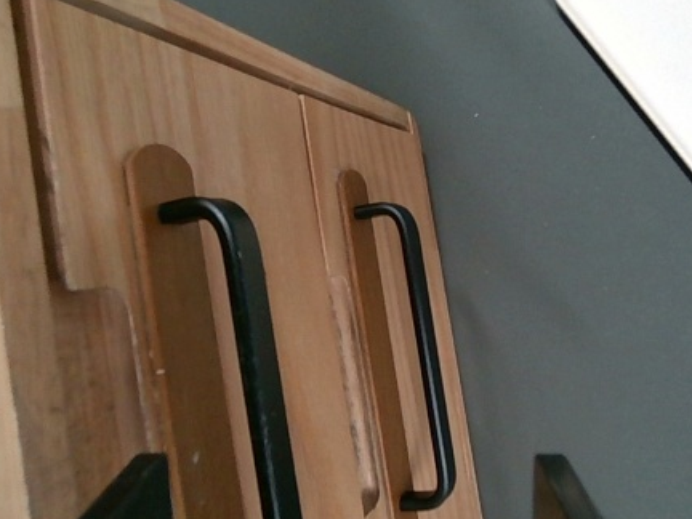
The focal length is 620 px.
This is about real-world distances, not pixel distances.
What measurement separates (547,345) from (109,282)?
322 mm

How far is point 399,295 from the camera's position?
373 millimetres

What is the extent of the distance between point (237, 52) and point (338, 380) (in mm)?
157

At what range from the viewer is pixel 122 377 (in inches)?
7.46

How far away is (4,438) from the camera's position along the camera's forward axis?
0.531 feet

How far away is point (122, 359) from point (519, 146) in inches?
12.60

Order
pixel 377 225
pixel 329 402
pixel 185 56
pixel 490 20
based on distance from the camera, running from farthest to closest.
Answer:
pixel 490 20
pixel 377 225
pixel 329 402
pixel 185 56

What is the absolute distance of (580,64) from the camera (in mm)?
401

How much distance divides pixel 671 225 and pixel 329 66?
280mm

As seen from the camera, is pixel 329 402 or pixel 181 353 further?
pixel 329 402

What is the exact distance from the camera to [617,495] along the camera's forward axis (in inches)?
16.18

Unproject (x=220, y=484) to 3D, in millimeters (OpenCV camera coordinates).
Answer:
(-42, 75, 210)

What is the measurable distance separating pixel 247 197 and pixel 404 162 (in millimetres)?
187

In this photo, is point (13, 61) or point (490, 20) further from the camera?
point (490, 20)

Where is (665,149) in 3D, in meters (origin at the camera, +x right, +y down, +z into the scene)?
(0.205, -0.070, 0.381)

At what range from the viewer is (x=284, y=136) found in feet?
0.944

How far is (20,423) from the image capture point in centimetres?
16.0

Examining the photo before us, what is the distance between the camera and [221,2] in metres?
0.535

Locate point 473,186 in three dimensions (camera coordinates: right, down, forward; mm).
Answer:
(93, -53, 443)

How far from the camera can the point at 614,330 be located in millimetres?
404

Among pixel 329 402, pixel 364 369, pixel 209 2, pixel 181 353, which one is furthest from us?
pixel 209 2

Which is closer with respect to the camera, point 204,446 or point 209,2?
point 204,446

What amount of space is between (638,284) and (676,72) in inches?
5.37
